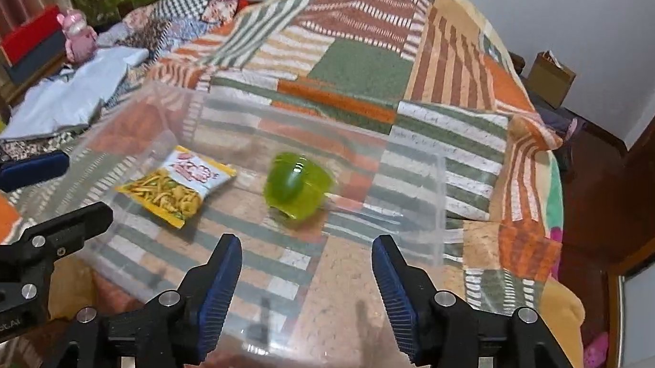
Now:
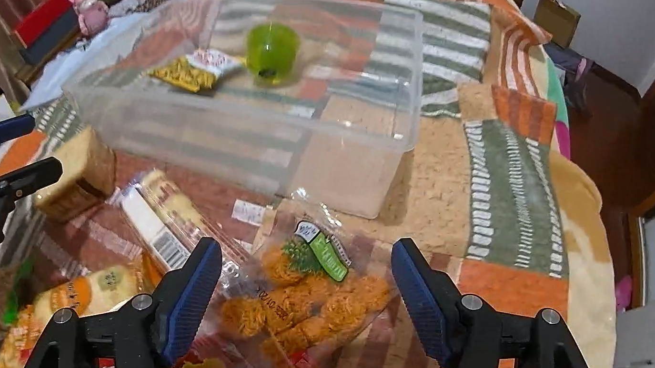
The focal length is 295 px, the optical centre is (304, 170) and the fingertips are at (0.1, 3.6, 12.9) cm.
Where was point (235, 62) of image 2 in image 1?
[222, 176]
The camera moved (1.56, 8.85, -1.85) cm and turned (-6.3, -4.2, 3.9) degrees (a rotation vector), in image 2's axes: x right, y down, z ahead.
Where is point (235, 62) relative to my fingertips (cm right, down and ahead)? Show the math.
Match in image 1: (222, 176)
Lens distortion: too large to triangulate
Estimated depth ≈ 27.3 cm
Right of the camera ≈ -6.9 cm
Down from the camera ≈ -10.8 cm
Offset = (right, down, depth) - fingertips = (-6.9, -10.8, 27.3) - (0.1, 3.6, 12.9) = (-7.0, -14.4, 14.4) cm
Between the fingers? no
